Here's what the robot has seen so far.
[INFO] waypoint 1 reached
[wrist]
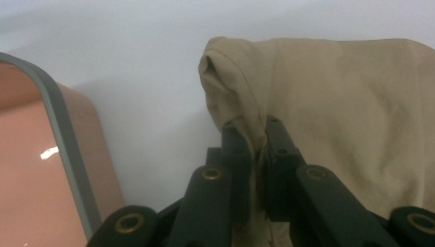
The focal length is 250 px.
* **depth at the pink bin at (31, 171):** 0.230 m
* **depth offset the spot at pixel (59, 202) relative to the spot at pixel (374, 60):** 0.035 m
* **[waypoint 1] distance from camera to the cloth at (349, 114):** 0.182 m
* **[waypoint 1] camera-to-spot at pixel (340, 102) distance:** 0.183 m
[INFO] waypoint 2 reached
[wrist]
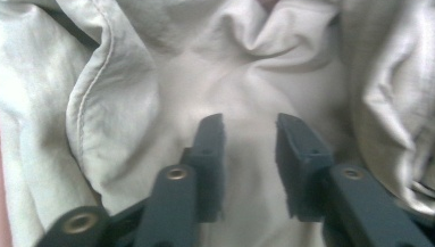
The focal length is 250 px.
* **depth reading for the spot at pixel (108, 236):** 0.056 m
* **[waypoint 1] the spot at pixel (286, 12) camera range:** 0.255 m
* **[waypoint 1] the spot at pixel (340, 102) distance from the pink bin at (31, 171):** 0.274 m
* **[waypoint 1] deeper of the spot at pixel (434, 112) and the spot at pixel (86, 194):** The spot at pixel (434, 112)
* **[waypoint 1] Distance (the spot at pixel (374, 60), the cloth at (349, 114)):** 0.055 m
